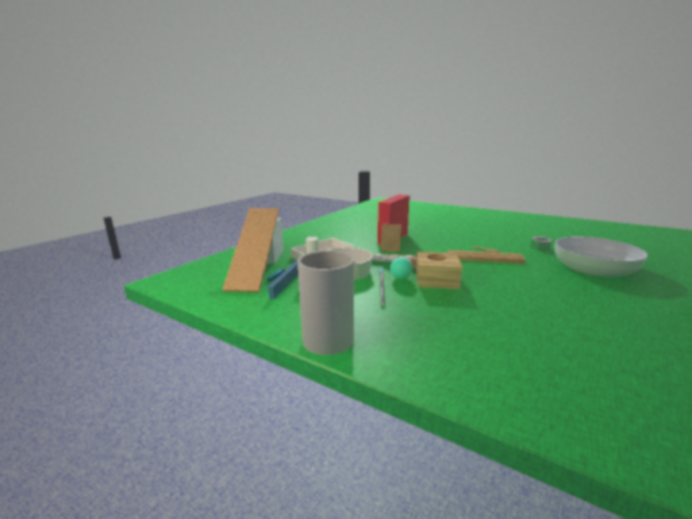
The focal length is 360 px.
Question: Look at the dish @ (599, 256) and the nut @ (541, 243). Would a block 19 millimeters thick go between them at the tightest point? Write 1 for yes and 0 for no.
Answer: 1

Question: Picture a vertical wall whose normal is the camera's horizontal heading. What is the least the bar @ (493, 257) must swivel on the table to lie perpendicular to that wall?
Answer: 78 deg

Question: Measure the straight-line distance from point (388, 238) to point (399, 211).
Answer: 100 millimeters

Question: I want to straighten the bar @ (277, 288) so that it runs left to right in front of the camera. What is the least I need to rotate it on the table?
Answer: 76 deg

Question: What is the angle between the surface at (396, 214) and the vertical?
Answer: 0 deg

